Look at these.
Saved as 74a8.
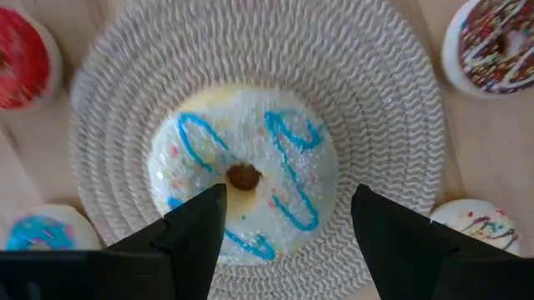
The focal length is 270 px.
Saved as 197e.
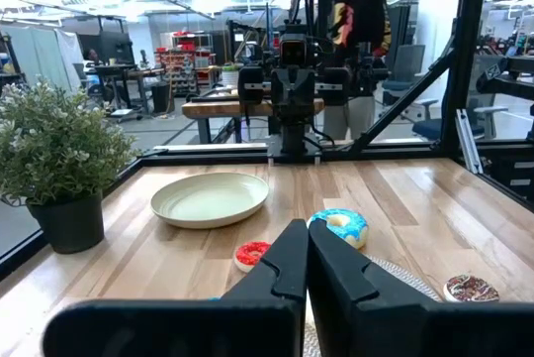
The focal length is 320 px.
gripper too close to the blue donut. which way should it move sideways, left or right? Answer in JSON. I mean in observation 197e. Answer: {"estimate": "left"}
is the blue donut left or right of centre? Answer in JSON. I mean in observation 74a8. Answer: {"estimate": "left"}
